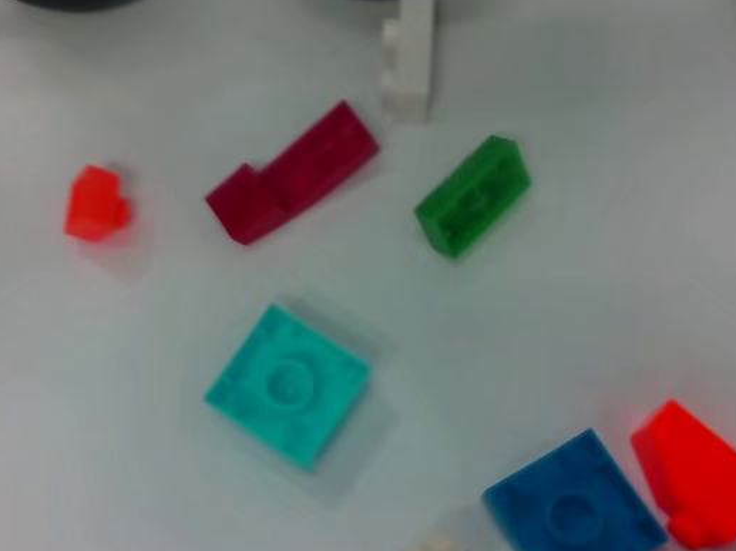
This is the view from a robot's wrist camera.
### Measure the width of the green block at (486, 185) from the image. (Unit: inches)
0.7

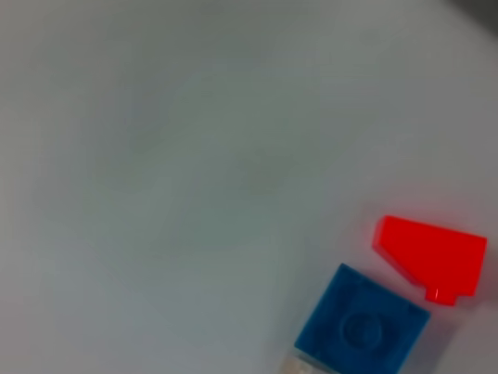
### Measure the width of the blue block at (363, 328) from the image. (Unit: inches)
1.3

